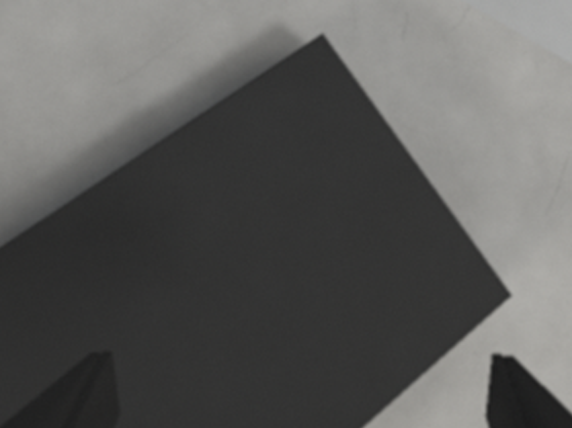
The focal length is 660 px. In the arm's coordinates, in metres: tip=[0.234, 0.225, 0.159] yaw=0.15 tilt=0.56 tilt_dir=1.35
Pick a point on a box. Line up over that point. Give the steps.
Box: at (222, 297)
Where the gripper would land: (257, 326)
Offset right in the picture ≈ -0.012 m
Offset up in the picture ≈ 0.009 m
Picture right, in the arm's axes = (cos(yaw), sin(yaw)) = (cos(0.15), sin(0.15)) = (0.989, 0.149)
Picture up, in the arm's axes = (-sin(yaw), cos(yaw)) = (-0.149, 0.989)
Move = offset right × picture right + offset up × picture up = -0.012 × (0.989, 0.149) + 0.009 × (-0.149, 0.989) = (-0.013, 0.007) m
Target = tip + move = (0.234, 0.225) + (-0.013, 0.007) = (0.221, 0.232) m
Distance to move = √((-0.013)² + 0.007²) = 0.015 m
Already lined up (within 0.02 m)? 0.015 < 0.02, so yes
